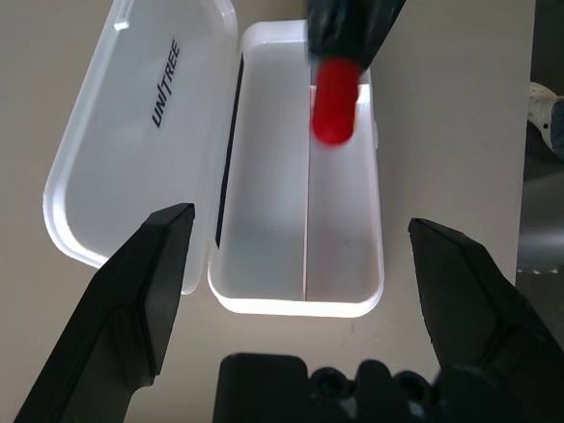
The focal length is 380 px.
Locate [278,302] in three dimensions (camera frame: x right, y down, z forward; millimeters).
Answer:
(-2, 44, 184)

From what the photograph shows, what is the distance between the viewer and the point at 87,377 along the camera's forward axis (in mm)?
64

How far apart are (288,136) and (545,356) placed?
0.189 meters

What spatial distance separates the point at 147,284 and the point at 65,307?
0.158 meters

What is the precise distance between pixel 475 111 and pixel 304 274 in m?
0.147

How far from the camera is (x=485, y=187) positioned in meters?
0.206

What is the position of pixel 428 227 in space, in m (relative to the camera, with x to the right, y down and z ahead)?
(0.042, 0.005, 0.109)

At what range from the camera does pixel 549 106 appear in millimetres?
982

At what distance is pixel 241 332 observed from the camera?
18.7 centimetres

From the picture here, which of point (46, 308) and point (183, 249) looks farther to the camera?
point (46, 308)

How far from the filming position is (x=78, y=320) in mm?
71

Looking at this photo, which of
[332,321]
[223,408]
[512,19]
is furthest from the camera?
[512,19]

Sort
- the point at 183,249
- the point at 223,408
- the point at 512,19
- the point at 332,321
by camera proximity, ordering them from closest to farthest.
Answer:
the point at 223,408 < the point at 183,249 < the point at 332,321 < the point at 512,19

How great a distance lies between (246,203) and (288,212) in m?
0.025

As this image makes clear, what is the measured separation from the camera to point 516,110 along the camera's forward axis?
0.226 m

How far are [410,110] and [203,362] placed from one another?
0.624 ft

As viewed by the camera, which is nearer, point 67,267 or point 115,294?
point 115,294

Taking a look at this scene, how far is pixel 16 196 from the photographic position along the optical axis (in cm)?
24.3

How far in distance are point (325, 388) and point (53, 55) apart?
35.0 centimetres

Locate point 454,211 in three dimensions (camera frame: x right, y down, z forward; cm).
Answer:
(9.1, 0.0, 20.2)

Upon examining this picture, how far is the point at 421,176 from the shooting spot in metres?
0.215

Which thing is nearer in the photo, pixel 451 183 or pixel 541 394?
pixel 541 394

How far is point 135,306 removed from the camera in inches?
2.96
